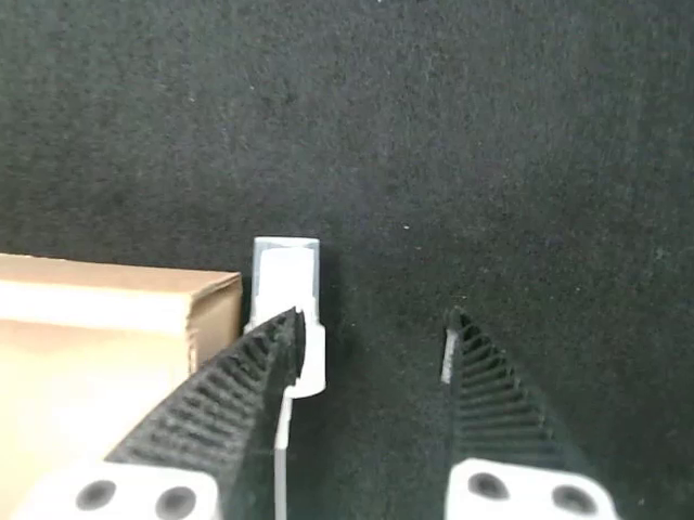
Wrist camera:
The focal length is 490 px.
more distant: the point at (209, 497) or the point at (639, 254):
The point at (639, 254).
the point at (431, 271) distance from lens:
15.6 cm.
the point at (542, 479) camera depth:
7.7 cm.
depth of the point at (372, 438):
15.9 cm.
depth to the point at (318, 414):
16.0 cm.
the point at (18, 93) z-depth:
15.8 cm.
